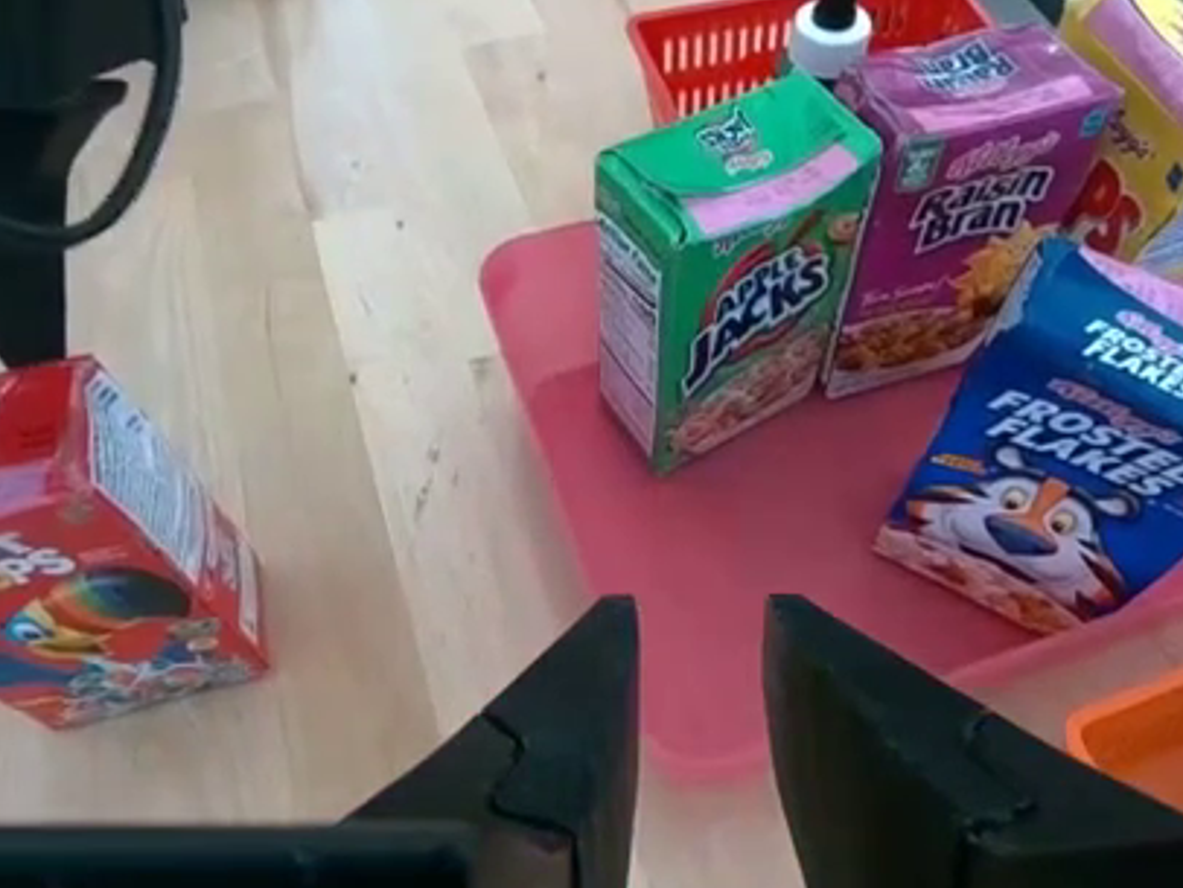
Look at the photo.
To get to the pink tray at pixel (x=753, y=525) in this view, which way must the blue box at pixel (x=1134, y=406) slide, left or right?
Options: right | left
left
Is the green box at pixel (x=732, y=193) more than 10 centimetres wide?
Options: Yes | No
No
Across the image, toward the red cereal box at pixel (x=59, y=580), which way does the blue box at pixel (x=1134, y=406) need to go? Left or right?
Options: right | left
left
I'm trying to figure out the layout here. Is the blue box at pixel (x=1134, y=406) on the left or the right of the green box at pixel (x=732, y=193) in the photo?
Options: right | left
right
